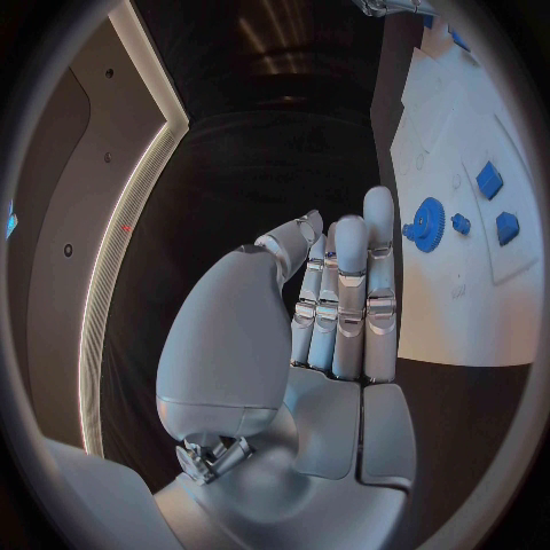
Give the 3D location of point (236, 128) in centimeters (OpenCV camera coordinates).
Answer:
(-32.8, -95.3, 103.4)

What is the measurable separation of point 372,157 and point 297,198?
526mm

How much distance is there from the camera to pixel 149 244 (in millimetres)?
927

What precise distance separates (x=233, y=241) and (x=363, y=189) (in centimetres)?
70.6

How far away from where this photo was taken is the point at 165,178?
1105mm

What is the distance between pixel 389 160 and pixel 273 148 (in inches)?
31.15

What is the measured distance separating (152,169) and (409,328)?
1917 mm

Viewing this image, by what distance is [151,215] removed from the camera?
1007 millimetres

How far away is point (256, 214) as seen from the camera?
30.71 inches

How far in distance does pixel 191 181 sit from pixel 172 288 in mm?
645

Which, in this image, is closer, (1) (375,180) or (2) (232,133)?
(1) (375,180)

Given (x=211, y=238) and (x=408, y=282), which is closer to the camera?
(x=408, y=282)

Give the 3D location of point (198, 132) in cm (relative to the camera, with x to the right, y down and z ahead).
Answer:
(-77.6, -113.7, 118.8)

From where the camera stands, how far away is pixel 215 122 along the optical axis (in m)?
1.156

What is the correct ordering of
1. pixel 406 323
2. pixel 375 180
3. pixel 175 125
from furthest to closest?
pixel 175 125 > pixel 375 180 > pixel 406 323

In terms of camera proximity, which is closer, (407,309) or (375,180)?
(407,309)

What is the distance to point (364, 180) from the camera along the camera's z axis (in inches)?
27.35

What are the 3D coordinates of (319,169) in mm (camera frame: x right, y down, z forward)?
(232, -470, 769)

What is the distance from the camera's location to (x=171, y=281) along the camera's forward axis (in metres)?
0.807

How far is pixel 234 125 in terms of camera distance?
105.7 cm

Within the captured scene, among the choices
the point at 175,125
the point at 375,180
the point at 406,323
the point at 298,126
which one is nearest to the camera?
the point at 406,323

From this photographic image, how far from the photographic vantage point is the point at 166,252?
2.835ft

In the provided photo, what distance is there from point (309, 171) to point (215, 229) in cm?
58.0
